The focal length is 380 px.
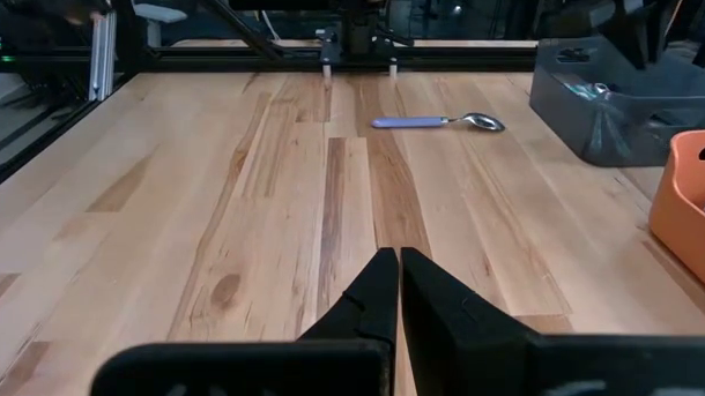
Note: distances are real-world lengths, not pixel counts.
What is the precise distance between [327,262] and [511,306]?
13.6 cm

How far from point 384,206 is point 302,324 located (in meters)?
0.14

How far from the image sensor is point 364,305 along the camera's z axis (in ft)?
0.23

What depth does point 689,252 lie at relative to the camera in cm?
26.9

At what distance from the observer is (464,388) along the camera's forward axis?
0.182 ft

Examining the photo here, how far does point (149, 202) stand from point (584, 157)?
0.44 m

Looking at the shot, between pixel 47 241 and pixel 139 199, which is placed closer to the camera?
pixel 47 241

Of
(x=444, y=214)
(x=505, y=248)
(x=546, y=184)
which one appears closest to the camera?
(x=505, y=248)

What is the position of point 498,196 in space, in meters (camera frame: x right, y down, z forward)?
(0.140, -0.001, 0.353)

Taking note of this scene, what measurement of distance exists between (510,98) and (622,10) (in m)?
0.18

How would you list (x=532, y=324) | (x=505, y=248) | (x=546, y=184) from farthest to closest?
(x=546, y=184) → (x=505, y=248) → (x=532, y=324)

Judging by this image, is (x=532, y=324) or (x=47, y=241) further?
(x=47, y=241)

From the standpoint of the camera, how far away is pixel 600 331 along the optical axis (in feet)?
0.78

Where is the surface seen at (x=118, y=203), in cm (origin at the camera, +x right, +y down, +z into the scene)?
(-21.3, 0.5, 34.7)

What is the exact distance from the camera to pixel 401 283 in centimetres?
8.5

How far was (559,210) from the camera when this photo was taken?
33.5cm

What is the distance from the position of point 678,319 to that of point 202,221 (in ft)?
1.20

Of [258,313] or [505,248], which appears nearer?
[258,313]

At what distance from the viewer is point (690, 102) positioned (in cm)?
33.5

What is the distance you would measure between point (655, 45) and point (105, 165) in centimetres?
60.2

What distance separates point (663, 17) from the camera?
378 mm

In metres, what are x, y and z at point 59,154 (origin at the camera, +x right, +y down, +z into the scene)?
(-0.318, -0.048, 0.413)

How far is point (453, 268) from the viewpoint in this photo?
0.928 ft
